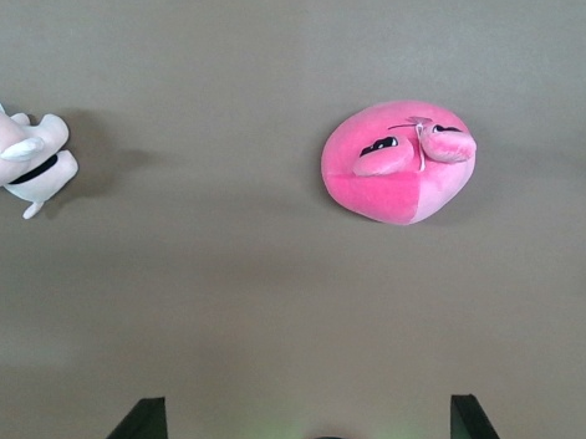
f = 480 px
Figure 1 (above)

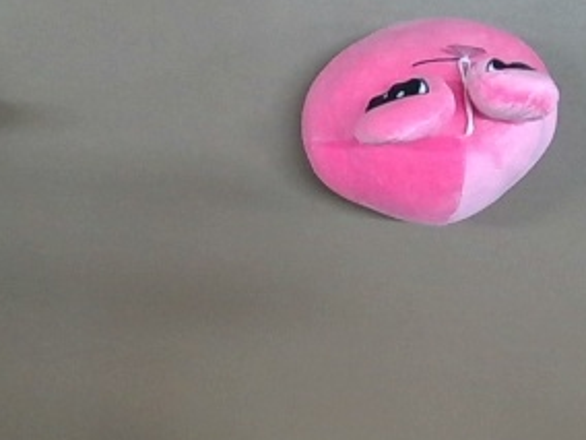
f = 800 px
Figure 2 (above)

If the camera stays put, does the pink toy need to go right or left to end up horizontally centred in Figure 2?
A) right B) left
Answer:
B
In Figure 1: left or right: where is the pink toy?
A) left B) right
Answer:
B
